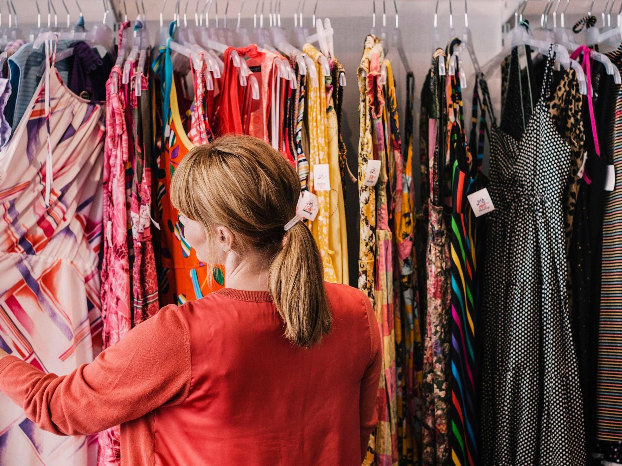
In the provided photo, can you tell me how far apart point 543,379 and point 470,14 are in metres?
1.24

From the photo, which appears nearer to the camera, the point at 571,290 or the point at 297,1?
the point at 571,290

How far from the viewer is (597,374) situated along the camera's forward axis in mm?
1734

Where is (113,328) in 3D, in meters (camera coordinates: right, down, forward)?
(-0.53, 0.25, 1.62)

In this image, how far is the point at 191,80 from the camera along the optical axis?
6.13ft

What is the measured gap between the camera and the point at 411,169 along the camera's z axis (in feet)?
5.93

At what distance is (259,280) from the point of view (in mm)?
1062

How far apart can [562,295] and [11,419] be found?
4.88 ft

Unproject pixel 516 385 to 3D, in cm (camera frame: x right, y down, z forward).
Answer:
(56, 42, 169)

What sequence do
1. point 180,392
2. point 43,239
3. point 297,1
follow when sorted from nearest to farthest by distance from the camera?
point 180,392 < point 43,239 < point 297,1

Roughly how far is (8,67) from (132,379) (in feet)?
3.41

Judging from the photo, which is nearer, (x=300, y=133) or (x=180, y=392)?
(x=180, y=392)

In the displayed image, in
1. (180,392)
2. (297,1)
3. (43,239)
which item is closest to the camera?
(180,392)

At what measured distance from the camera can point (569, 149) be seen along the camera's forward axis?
1672 millimetres

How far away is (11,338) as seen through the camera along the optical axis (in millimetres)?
1568

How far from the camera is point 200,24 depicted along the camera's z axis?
1.81 meters

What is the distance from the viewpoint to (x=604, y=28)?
193 cm

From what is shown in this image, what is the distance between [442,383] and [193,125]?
977mm

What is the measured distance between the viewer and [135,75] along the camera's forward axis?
1644 mm

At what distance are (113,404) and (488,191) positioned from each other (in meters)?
1.23

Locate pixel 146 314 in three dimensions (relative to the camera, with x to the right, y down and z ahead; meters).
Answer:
(-0.44, 0.22, 1.63)

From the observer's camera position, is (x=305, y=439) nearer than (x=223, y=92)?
Yes

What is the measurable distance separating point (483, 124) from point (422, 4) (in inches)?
19.9
